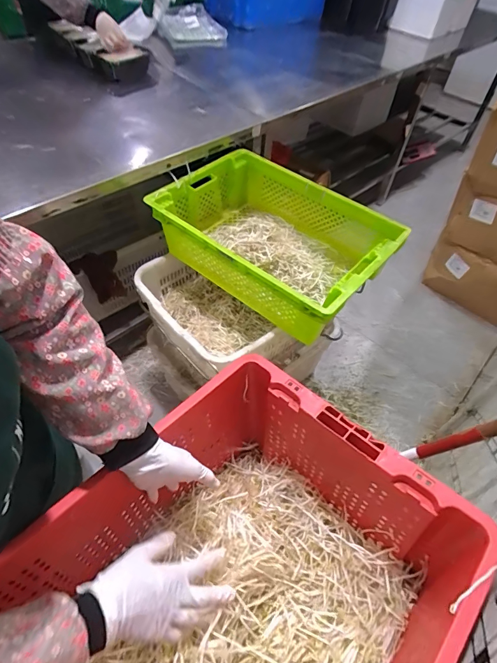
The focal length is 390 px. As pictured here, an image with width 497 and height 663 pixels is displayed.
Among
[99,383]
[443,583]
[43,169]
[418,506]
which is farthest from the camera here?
[43,169]

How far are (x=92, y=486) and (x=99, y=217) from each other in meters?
1.59

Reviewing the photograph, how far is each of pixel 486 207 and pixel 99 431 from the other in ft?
5.90

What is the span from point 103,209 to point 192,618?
1713 mm

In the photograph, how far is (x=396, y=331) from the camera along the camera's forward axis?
1.85m

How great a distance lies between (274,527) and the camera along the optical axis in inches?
23.38

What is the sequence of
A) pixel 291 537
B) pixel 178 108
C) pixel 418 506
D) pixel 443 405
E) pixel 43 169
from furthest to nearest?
pixel 443 405 > pixel 178 108 > pixel 43 169 > pixel 291 537 > pixel 418 506

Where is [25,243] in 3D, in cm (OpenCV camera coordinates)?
(-20.4, -8.1, 35.2)

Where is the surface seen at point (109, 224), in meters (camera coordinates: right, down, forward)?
(-0.649, -0.498, 1.796)

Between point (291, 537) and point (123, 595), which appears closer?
point (123, 595)

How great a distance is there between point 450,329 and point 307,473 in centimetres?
153.0

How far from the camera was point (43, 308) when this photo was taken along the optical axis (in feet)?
1.21

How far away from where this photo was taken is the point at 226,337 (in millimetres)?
1116

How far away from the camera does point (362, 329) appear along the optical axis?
1.81 m

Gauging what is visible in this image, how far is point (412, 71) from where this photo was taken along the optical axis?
5.893 feet

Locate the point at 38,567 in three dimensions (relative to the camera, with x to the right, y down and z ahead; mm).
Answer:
(-253, 283, 463)

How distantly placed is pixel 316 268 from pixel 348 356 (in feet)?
2.20

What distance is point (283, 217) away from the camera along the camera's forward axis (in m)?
1.30

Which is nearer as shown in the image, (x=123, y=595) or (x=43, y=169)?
(x=123, y=595)

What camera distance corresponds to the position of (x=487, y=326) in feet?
6.11

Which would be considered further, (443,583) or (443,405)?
(443,405)

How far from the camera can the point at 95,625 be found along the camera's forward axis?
1.309 ft

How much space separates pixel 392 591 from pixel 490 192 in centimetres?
161.2
